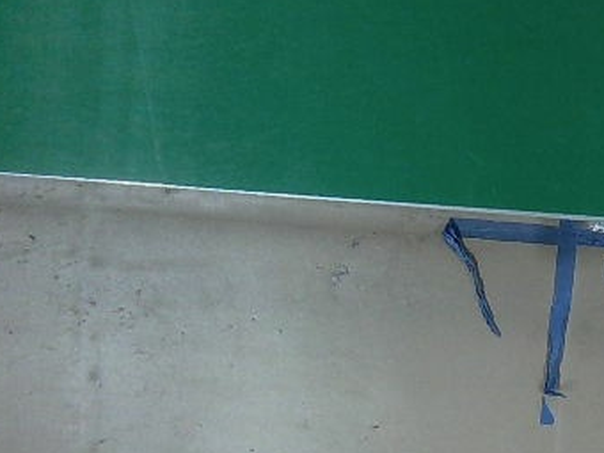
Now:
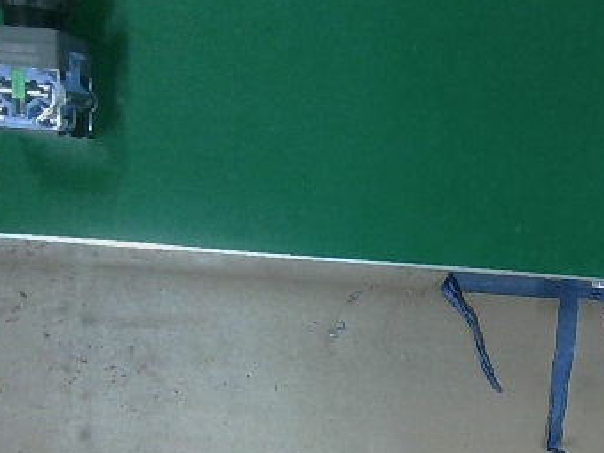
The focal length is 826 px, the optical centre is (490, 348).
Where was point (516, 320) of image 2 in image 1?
[515, 265]
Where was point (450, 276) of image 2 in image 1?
[451, 221]
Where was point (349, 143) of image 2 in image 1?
[353, 83]
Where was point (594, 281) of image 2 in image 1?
[591, 221]
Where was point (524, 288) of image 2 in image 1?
[524, 234]
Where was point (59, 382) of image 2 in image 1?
[68, 324]
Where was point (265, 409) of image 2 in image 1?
[270, 351]
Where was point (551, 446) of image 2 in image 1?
[549, 390]
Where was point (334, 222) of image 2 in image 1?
[338, 162]
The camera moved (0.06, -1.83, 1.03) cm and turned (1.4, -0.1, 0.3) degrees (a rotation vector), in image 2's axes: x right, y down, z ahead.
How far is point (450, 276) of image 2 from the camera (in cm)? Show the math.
In image 1: (451, 221)
Lens distortion: small
With the camera's turn undone = (451, 221) rotated by (-1.4, 0.1, -0.3) degrees = (452, 242)
Parallax in y = 242 - 276 = -34 px
Pixels from centre = 242 - 348 = -106 px
Depth = (focal length × move down - pixels from centre × move ahead) / parallax = (826 × (-1.83) - (-106) × 1.03) / (-34) = (-1511.58 - (-109.18)) / (-34) = -1402.4 / (-34) = 41.2 cm
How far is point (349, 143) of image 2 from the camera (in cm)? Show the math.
In image 1: (353, 83)
Lens distortion: small
With the camera's turn undone = (353, 83) rotated by (-1.4, 0.1, -0.3) degrees = (354, 106)
Parallax in y = 106 - 143 = -37 px
Pixels from centre = 106 - 348 = -242 px
Depth = (focal length × move down - pixels from centre × move ahead) / parallax = (826 × (-1.83) - (-242) × 1.03) / (-37) = (-1511.58 - (-249.26)) / (-37) = -1262.32 / (-37) = 34.1 cm
